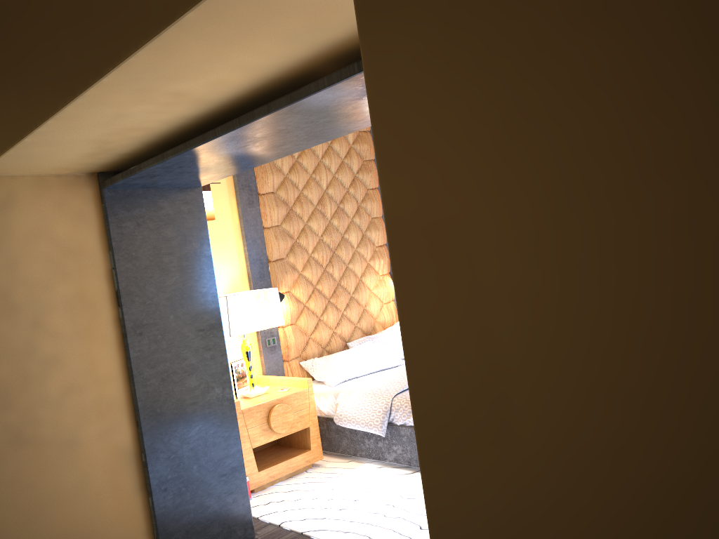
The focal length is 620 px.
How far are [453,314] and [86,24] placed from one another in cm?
153

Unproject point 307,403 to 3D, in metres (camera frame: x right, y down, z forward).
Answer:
(-0.40, 0.93, 4.77)

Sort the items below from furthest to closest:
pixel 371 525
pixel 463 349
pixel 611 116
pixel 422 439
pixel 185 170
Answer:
pixel 371 525 > pixel 185 170 > pixel 422 439 > pixel 463 349 > pixel 611 116

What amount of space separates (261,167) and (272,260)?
2.66 ft

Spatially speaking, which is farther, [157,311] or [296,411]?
[296,411]

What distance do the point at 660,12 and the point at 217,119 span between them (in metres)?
2.02

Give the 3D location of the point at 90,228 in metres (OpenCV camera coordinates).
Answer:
(-1.39, -0.28, 3.21)

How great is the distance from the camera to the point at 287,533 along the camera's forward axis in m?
3.71

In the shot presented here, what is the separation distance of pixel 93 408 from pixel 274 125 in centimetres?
179

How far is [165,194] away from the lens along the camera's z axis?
3.48 meters

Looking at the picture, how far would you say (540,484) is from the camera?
0.96 meters

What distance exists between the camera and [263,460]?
4.67 metres

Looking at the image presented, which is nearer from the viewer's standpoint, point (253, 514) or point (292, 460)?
point (253, 514)

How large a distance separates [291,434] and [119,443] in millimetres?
1881

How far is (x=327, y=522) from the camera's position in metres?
3.76

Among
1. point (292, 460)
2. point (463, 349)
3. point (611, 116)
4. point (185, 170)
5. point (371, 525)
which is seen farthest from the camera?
point (292, 460)

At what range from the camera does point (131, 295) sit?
10.8 feet

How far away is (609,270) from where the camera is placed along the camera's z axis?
84 centimetres

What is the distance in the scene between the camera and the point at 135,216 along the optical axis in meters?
3.34

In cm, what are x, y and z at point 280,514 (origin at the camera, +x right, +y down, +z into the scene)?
(-51, 149, 400)

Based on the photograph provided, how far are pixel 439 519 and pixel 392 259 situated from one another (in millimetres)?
474

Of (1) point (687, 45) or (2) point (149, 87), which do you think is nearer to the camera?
(1) point (687, 45)

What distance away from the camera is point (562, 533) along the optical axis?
0.94 metres
